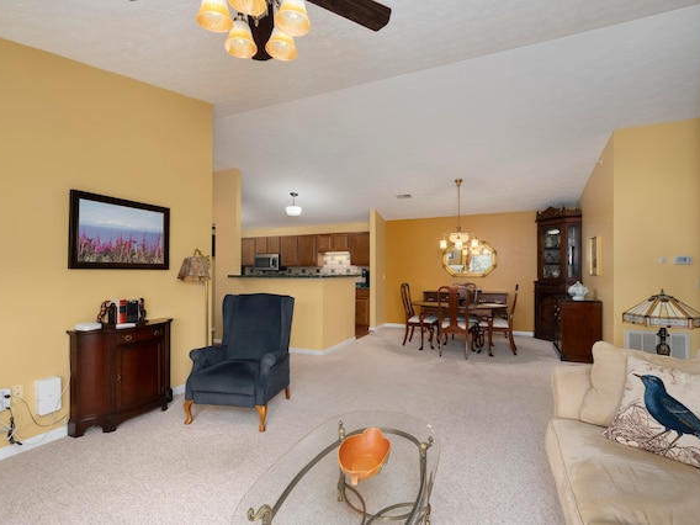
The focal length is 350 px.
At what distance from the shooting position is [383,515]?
146 cm

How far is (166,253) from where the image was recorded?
312cm

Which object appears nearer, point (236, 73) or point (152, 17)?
point (152, 17)

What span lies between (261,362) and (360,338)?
3663 millimetres

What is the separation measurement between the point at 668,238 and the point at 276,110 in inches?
168

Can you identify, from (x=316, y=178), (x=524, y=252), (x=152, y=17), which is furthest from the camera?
(x=524, y=252)

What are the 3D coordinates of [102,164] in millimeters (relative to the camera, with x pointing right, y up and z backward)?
(-1958, 775, -2656)

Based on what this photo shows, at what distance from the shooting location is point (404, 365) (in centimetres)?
439

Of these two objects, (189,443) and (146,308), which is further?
(146,308)

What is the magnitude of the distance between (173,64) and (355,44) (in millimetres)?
1453

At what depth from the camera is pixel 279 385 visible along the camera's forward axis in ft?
9.61

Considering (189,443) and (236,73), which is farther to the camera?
(236,73)

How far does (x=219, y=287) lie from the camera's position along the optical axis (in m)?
5.33

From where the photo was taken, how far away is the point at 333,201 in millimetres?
6558

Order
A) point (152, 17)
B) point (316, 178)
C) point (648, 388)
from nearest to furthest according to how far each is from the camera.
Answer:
point (648, 388) < point (152, 17) < point (316, 178)

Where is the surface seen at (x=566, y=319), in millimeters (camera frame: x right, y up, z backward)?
(2804, -745, -4601)

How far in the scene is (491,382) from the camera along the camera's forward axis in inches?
147

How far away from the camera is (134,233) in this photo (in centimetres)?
285

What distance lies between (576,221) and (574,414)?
493 cm

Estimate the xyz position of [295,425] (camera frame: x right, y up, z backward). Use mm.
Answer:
(-425, -1250, -2629)

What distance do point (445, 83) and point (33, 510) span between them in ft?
13.5

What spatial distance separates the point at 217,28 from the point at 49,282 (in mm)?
2156

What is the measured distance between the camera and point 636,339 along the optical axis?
367cm
